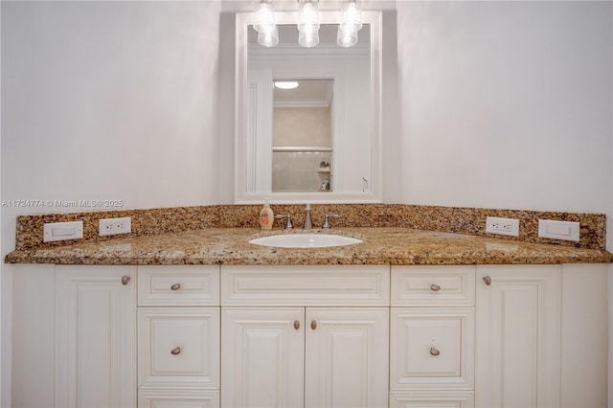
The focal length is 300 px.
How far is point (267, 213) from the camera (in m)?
1.606
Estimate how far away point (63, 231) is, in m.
1.143
